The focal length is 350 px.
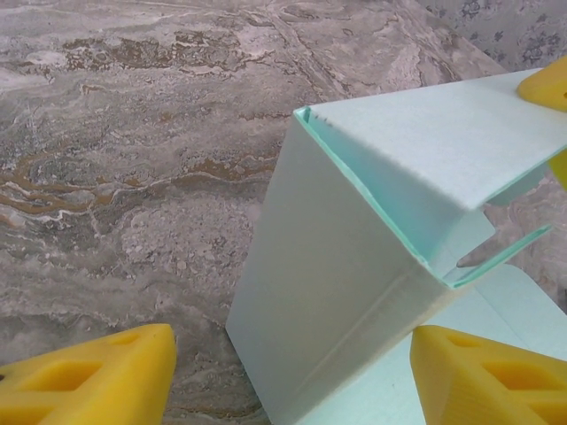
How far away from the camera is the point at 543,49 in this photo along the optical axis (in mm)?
508

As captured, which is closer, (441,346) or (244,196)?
(441,346)

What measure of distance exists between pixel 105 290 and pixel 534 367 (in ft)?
0.438

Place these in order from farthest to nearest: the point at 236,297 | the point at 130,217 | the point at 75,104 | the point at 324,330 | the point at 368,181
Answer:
the point at 75,104
the point at 130,217
the point at 236,297
the point at 324,330
the point at 368,181

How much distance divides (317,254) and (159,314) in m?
0.081

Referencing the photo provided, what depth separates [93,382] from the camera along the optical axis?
0.062m

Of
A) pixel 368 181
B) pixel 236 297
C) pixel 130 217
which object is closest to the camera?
pixel 368 181

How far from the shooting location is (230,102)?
8.59 inches

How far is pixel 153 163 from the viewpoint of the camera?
171 millimetres

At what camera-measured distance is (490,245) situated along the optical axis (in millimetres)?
245

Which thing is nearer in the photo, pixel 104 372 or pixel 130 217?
pixel 104 372

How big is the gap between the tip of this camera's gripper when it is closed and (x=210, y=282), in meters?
0.066

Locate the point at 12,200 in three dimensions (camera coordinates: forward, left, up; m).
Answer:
(0.135, 0.108, 0.005)

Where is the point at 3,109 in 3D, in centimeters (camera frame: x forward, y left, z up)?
(15.4, 12.7, 4.7)

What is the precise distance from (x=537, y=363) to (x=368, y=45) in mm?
345

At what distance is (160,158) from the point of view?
0.572 feet

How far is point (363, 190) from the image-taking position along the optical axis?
66 mm

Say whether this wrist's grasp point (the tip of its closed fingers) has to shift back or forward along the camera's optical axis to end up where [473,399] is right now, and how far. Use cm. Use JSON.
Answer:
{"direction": "back", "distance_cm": 3.0}

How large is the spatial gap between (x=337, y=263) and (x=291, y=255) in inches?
0.63

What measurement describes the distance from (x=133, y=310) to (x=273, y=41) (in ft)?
0.769

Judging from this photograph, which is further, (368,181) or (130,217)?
(130,217)

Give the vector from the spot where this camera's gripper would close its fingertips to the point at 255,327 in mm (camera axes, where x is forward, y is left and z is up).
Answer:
(23, 12, -3)

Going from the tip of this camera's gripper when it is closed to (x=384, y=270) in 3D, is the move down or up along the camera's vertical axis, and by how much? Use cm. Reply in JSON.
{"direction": "up", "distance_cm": 2.3}

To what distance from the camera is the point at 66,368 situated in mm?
71

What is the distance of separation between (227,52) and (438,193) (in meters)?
0.226

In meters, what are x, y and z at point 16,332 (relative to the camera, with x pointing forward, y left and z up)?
(0.113, 0.090, -0.039)

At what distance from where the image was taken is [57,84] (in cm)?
17.3
